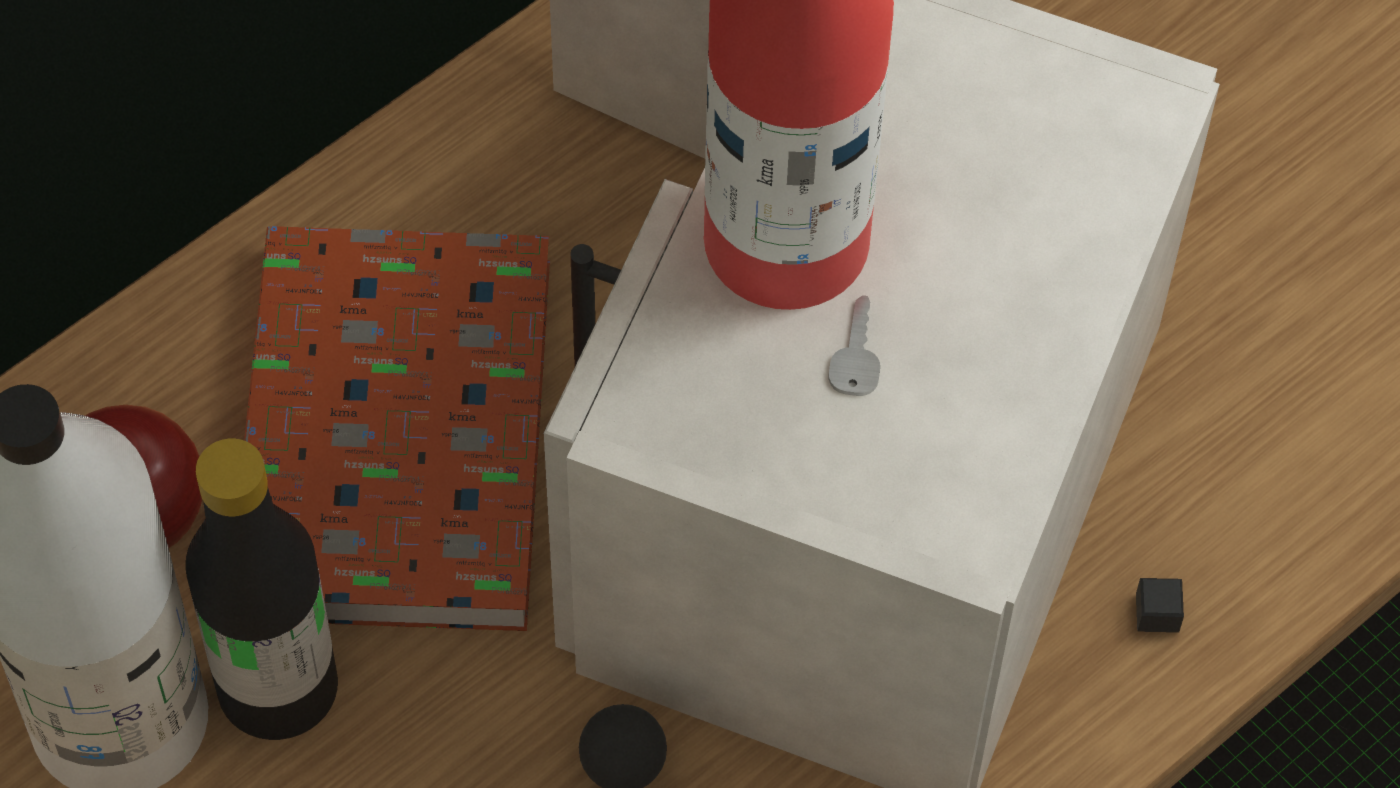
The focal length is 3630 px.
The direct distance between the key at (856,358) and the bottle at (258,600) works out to 0.29 metres.
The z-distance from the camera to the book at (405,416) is 1.84 metres.
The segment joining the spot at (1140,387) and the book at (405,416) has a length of 0.38 metres.
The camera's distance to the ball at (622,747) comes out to 1.74 metres.
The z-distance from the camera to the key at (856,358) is 1.62 metres.
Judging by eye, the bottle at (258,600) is 1.65 metres from the camera.
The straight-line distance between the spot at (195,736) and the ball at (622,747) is 0.21 metres.
